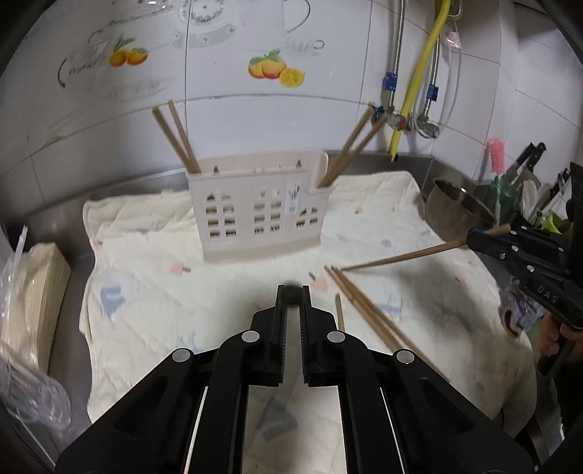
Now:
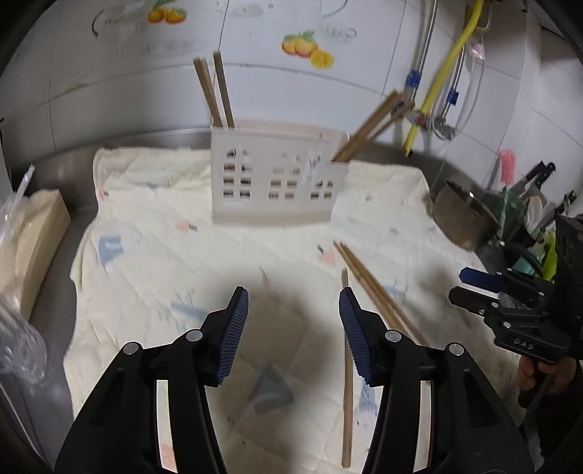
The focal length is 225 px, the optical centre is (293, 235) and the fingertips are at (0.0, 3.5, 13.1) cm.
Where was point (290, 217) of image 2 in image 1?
[279, 247]
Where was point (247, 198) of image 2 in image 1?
[233, 236]
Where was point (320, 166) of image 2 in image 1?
[301, 195]
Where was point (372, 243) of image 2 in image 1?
[364, 259]
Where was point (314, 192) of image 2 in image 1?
[299, 220]
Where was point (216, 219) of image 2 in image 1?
[208, 258]
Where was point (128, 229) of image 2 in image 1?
[126, 277]
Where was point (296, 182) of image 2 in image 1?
[280, 214]
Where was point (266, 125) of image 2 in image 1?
[243, 159]
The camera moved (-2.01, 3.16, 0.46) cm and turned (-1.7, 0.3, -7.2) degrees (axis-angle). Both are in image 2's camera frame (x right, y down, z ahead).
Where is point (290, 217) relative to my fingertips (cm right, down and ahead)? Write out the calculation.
Match in image 1: (279, 247)
Lens distortion: small
With the camera's turn undone = (279, 247) rotated by (1.7, -0.3, 7.2) degrees = (277, 238)
Parallax in y = 238 - 217 = 21 px
Pixels from centre = 238 - 235 = 3 px
Depth = (focal length × move down - pixels from centre × move ahead) / parallax = (225 × 3.16 - 3 × 0.46) / 21 = (711 - 1.38) / 21 = 709.62 / 21 = 33.8 cm
Right of the camera = (x - centre x) × depth / focal length = (290 - 293) × 33.8 / 225 = -0.5 cm
Down from the camera = (y - centre y) × depth / focal length = (217 - 235) × 33.8 / 225 = -2.7 cm
From the fingertips = (right, down, depth) - fingertips = (-0.5, -2.7, 33.8) - (0.0, 3.5, 13.1) = (-0.5, -6.2, 20.7) cm
Between the fingers? no
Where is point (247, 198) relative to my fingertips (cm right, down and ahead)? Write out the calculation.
Match in image 1: (233, 236)
Lens distortion: small
With the camera's turn undone = (233, 236) rotated by (1.7, -0.3, 7.2) degrees = (232, 222)
Parallax in y = 222 - 198 = 24 px
Pixels from centre = 222 - 235 = -13 px
Depth = (focal length × move down - pixels from centre × move ahead) / parallax = (225 × 3.16 - (-13) × 0.46) / 24 = (711 - (-5.98)) / 24 = 716.98 / 24 = 29.9 cm
Right of the camera ≈ -6.3 cm
Down from the camera ≈ -5.1 cm
From the fingertips = (right, down, depth) - fingertips = (-6.3, -5.1, 29.9) - (0.0, 3.5, 13.1) = (-6.3, -8.6, 16.8) cm
Between the fingers? no
